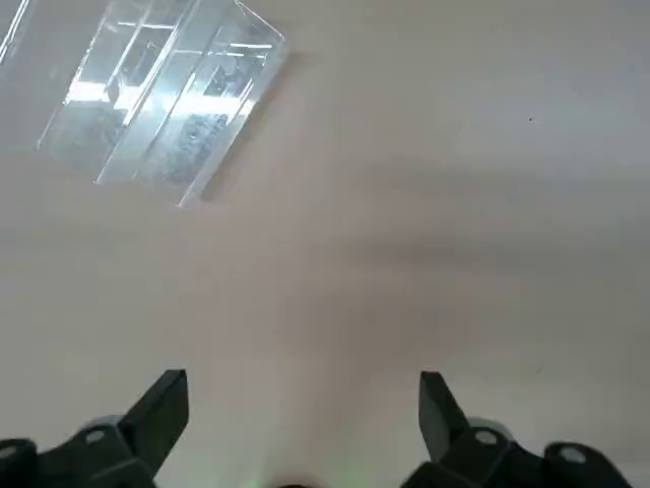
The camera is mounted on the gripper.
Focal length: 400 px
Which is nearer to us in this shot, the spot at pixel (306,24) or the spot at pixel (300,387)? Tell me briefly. Looks like the spot at pixel (306,24).
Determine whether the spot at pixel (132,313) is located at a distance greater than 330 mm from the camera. Yes
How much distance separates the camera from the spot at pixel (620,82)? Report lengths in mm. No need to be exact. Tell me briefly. Approximately 509 mm.
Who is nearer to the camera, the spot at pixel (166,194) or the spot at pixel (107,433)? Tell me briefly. It's the spot at pixel (107,433).
